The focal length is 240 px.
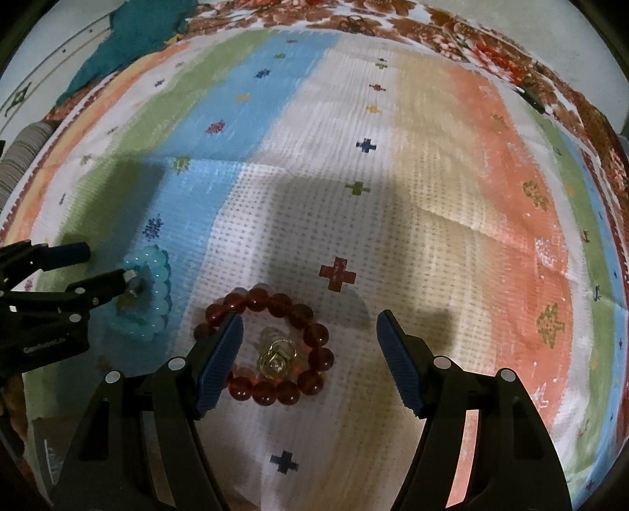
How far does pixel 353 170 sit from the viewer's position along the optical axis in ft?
0.54

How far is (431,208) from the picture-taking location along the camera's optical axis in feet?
0.50

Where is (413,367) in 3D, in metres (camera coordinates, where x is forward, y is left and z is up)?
(0.073, -0.035, -0.039)

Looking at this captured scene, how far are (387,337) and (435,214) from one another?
98 millimetres

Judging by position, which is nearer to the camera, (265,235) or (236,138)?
(265,235)

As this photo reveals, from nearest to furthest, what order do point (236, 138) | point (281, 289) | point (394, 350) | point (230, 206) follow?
point (394, 350)
point (281, 289)
point (230, 206)
point (236, 138)

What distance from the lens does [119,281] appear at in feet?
0.40

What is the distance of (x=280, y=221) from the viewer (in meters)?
0.15

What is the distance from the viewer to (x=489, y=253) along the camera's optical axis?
0.14 m

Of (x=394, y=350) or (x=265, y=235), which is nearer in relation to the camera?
(x=394, y=350)

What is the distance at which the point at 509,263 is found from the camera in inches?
5.49

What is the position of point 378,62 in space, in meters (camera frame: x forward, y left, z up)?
(0.252, -0.092, 0.277)

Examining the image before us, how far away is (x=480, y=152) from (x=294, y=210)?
0.649 ft

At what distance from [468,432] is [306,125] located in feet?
0.86

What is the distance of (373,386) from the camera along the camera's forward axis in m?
0.11

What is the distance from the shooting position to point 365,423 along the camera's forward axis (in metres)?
0.10

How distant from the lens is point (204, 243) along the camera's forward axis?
0.476 ft

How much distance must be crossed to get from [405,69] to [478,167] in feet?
0.65

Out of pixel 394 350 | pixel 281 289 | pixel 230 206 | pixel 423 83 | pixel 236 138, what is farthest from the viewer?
pixel 423 83

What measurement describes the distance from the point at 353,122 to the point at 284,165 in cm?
8.1

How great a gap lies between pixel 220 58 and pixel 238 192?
30.4 centimetres

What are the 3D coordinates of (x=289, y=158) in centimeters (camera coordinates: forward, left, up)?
(17.0, 1.8, 7.4)
